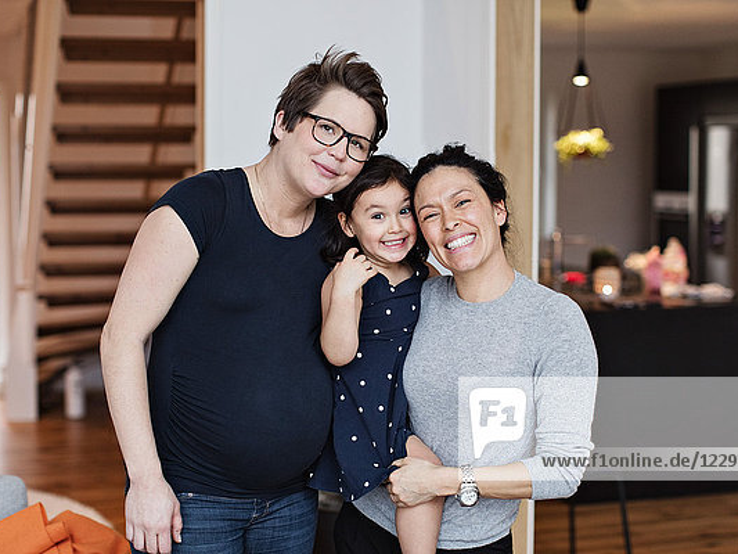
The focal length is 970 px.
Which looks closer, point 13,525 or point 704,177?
point 13,525

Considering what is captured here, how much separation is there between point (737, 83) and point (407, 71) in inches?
221

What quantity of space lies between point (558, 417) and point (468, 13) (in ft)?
4.77

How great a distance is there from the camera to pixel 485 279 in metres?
1.88

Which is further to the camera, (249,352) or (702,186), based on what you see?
(702,186)

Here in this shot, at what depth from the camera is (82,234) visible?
658cm

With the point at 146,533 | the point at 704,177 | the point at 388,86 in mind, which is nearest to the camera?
the point at 146,533

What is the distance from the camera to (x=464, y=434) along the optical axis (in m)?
1.88

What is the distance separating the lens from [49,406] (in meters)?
7.08

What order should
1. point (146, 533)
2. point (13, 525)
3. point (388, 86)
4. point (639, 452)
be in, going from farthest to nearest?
1. point (639, 452)
2. point (388, 86)
3. point (13, 525)
4. point (146, 533)

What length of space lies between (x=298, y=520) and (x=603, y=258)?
389 cm

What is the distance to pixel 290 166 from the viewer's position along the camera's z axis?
6.19 ft

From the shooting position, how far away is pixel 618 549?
407cm

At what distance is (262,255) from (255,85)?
4.07 ft

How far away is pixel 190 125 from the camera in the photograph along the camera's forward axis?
231 inches

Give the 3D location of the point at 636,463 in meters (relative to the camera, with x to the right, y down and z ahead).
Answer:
(1.31, 0.91, 4.74)

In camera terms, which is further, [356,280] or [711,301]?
[711,301]

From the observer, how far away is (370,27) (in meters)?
3.04

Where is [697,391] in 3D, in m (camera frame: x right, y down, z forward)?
(1.63, 0.57, 4.79)

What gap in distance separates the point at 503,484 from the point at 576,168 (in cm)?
776

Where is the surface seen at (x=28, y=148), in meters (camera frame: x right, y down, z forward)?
(-2.06, -0.78, 5.87)

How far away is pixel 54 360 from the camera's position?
7.07m

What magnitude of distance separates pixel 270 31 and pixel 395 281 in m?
1.24
